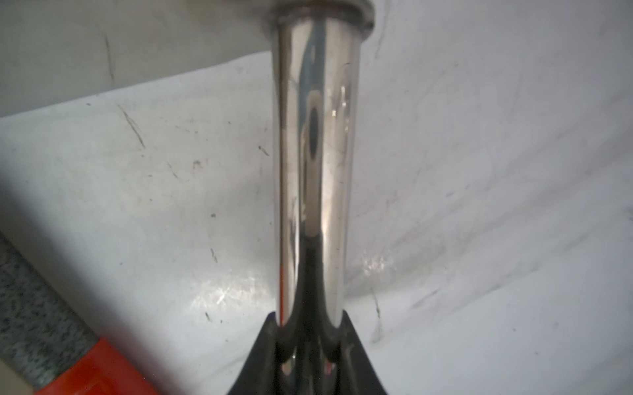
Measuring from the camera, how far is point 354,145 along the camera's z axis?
0.293 ft

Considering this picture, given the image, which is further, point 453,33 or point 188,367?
point 188,367

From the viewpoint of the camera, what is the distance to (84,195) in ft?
0.30

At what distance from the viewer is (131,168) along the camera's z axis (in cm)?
9.0

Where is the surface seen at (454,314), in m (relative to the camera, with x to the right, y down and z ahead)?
(0.071, 0.053, 0.108)

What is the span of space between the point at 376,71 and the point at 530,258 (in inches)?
4.17

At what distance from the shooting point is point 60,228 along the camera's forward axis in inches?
3.72

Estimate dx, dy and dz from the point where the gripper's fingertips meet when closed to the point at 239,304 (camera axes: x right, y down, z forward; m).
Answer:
(-0.033, -0.003, 0.010)

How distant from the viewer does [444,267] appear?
10.2 cm

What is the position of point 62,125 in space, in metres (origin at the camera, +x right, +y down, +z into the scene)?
(-0.096, -0.026, 0.086)

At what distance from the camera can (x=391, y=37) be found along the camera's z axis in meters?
0.08

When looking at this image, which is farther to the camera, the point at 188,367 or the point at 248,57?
the point at 188,367

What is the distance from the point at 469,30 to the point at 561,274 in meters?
0.11

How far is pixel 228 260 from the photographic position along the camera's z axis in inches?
3.93

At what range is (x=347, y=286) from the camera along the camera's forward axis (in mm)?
104

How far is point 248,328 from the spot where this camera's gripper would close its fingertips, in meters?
0.03

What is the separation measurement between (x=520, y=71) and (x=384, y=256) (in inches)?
3.37

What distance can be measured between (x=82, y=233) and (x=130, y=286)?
29mm

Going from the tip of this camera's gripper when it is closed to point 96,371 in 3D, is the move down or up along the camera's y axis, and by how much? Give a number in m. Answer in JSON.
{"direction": "down", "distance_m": 0.018}

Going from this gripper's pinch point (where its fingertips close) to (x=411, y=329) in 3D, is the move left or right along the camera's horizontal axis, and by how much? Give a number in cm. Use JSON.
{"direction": "right", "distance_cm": 5.0}

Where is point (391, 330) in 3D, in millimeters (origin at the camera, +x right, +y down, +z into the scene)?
(41, 62, 110)

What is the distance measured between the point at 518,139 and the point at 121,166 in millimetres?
162

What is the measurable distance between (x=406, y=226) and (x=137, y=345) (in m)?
0.14

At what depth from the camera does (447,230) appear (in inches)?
3.87
